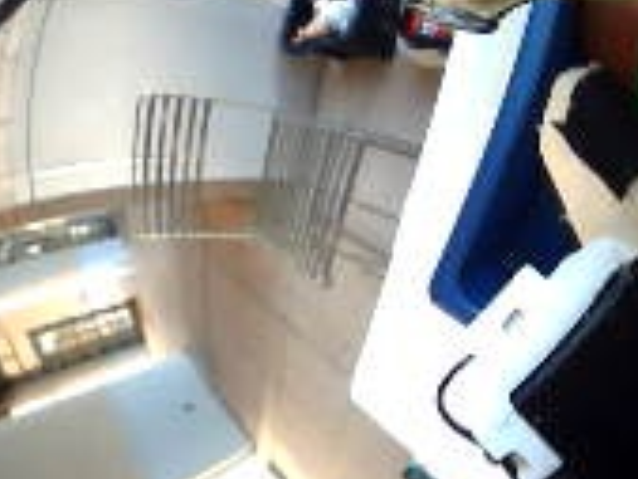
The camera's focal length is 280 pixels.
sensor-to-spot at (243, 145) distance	119.7 cm
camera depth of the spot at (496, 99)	19.2 cm
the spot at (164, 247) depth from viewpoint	358.8 cm
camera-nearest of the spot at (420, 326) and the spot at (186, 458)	The spot at (420, 326)
